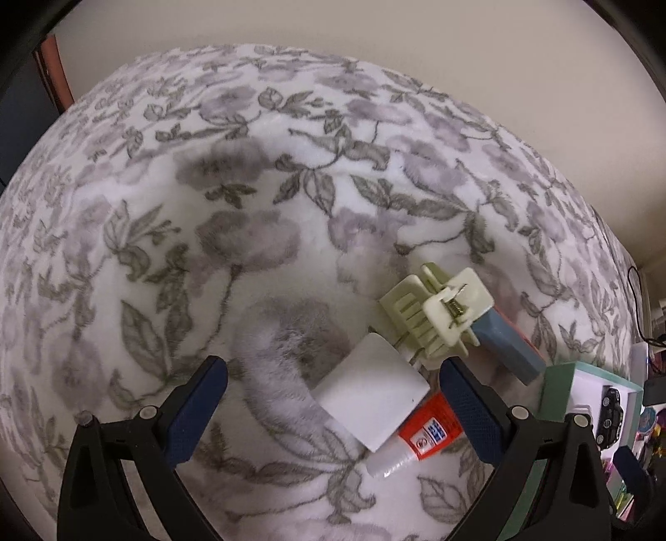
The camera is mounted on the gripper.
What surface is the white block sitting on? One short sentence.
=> It's on a soft white fabric with a grey and purple floral print.
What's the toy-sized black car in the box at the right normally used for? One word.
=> Play
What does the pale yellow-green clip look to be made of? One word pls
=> Plastic
Would you say the spot at (508, 345) or point (130, 154) is farther from the camera?
=> point (130, 154)
